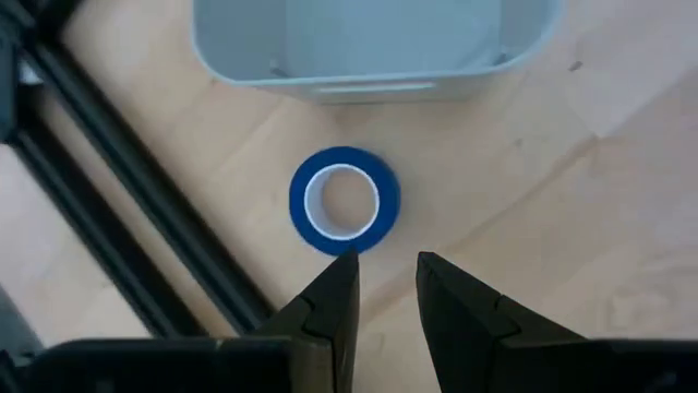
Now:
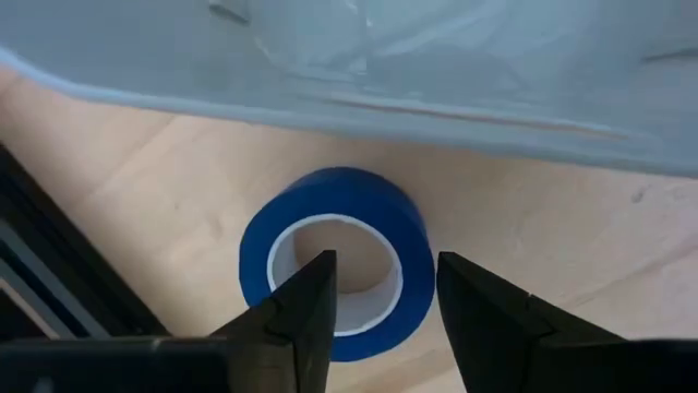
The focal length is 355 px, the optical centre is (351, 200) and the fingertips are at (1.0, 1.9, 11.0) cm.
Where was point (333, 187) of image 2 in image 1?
[339, 150]
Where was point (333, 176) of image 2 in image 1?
[339, 147]
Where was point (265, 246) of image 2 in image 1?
[302, 188]
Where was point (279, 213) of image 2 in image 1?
[309, 167]
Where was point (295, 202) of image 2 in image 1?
[317, 160]
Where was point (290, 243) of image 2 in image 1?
[318, 188]
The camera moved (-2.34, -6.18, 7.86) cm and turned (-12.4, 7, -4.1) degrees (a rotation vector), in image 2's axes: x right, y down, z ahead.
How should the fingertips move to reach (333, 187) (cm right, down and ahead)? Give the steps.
Same point in image 1: (339, 150)
Lens distortion: small
With the camera's turn undone = (339, 150) rotated by (12.4, -7, 4.1) degrees = (300, 64)
Disparity in y = 64 - 187 = -123 px
Pixels from centre = 64 - 200 = -136 px
Depth = (focal length × move down - pixels from centre × move ahead) / disparity = (355 × (-6.18) - (-136) × 7.86) / (-123) = (-2193.9 - (-1068.96)) / (-123) = -1124.94 / (-123) = 9.1 cm
Right of the camera = (x - centre x) × depth / focal length = (333 - 351) × 9.1 / 355 = -0.5 cm
Down from the camera = (y - centre y) × depth / focal length = (187 - 200) × 9.1 / 355 = -0.3 cm
From the fingertips = (right, down, depth) - fingertips = (-0.5, -0.3, 9.1) - (1.0, 1.9, 11.0) = (-1.5, -2.2, -1.9) cm
Between the fingers? no
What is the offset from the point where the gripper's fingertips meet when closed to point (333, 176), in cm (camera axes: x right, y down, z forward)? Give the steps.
Same point in image 1: (339, 147)
Lens distortion: small
With the camera's turn undone = (339, 147) rotated by (12.4, -7, 4.1) degrees = (300, 61)
Disparity in y = 61 - 176 = -115 px
Pixels from centre = 61 - 200 = -139 px
Depth = (focal length × move down - pixels from centre × move ahead) / disparity = (355 × (-6.18) - (-139) × 7.86) / (-115) = (-2193.9 - (-1092.54)) / (-115) = -1101.36 / (-115) = 9.6 cm
Right of the camera = (x - centre x) × depth / focal length = (333 - 351) × 9.6 / 355 = -0.5 cm
Down from the camera = (y - centre y) × depth / focal length = (176 - 200) × 9.6 / 355 = -0.6 cm
From the fingertips = (right, down, depth) - fingertips = (-0.5, -0.6, 9.6) - (1.0, 1.9, 11.0) = (-1.5, -2.5, -1.4) cm
Between the fingers? no
